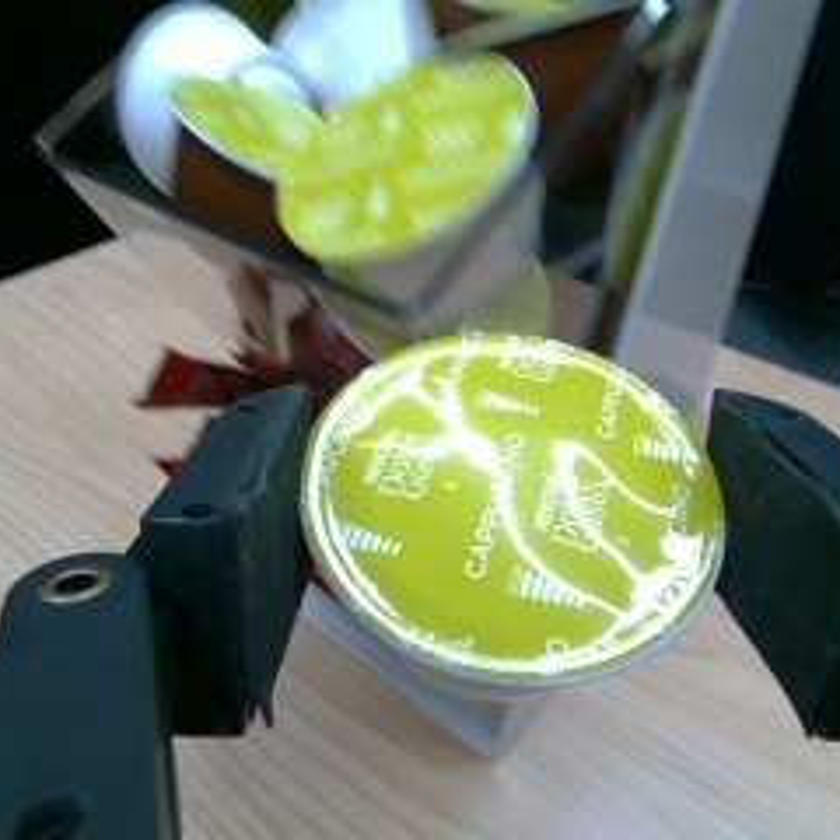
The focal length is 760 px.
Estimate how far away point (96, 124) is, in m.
0.194
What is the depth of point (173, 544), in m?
0.070
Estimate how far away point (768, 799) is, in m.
0.268
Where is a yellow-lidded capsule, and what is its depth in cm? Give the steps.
Pixel: (509, 498)
Opposite edges: (341, 393), (664, 645)
Apparent size = sqrt((664 - 341)^2 + (645 - 393)^2) = 410 px
Actual size ≈ 5.1 cm
Distance = focal length * actual size / apparent size = 760 * 5.1 / 410 = 9.5 cm
